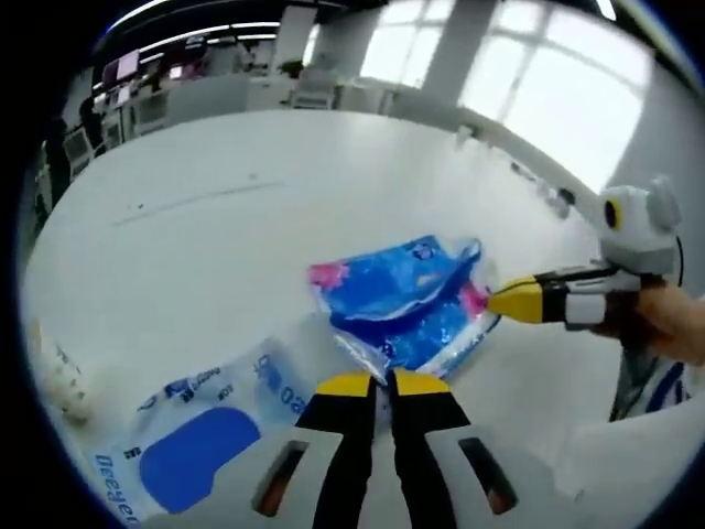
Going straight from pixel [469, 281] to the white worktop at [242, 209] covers 27.0 cm.
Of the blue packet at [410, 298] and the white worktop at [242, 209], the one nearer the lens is the blue packet.
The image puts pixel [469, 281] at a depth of 18.3 cm.
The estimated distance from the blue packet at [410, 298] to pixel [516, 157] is 226.1 cm.
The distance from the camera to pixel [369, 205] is 32.4 cm.
